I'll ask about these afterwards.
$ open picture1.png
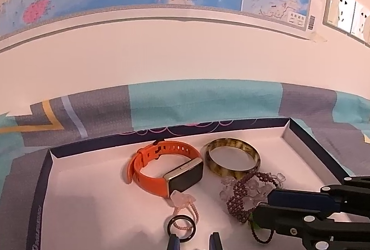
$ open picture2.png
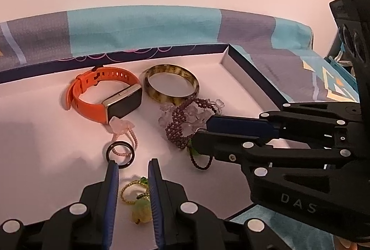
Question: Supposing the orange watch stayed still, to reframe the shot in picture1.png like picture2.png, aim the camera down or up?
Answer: down

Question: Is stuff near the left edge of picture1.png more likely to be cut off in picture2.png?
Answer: yes

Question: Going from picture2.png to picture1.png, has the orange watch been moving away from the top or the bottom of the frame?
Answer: the top

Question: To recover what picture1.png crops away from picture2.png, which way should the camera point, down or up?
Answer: down

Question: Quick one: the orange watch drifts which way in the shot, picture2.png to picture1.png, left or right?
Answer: right

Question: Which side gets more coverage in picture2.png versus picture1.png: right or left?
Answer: right

